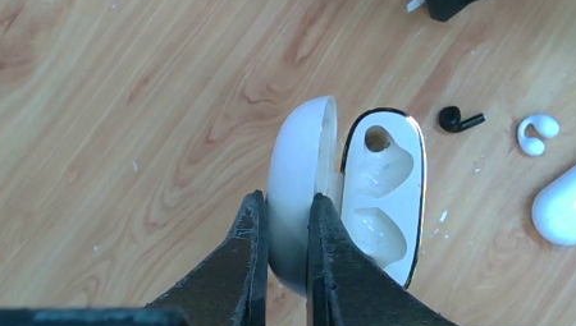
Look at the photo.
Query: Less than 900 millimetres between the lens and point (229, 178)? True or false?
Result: true
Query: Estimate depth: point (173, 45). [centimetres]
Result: ~41.2 centimetres
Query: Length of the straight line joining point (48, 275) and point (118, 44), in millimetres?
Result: ~177 millimetres
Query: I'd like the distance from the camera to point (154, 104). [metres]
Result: ~0.408 metres
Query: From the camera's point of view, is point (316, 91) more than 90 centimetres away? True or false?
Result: false
